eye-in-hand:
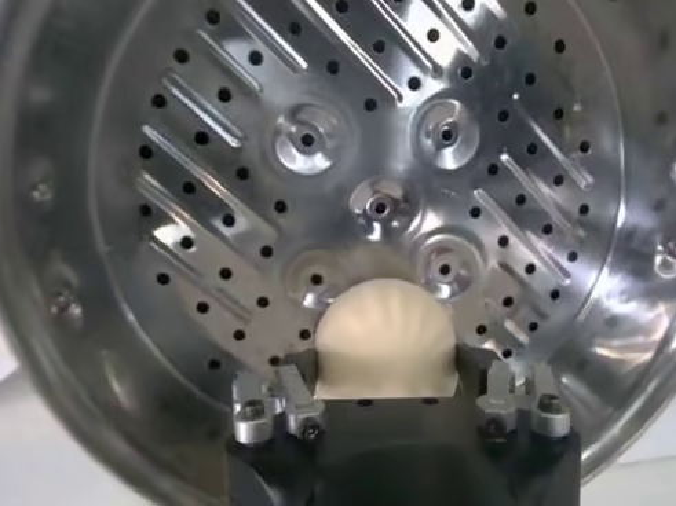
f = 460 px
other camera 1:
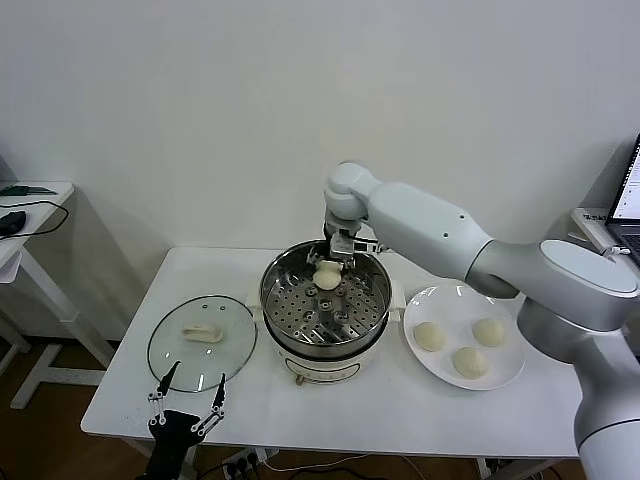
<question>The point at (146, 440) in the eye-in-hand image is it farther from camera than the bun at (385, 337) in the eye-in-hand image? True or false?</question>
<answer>false</answer>
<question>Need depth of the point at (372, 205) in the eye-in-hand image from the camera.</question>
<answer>9.5 in</answer>
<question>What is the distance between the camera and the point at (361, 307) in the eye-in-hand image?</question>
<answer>9.3 in</answer>
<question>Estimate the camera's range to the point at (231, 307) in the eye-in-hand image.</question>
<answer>9.8 in</answer>
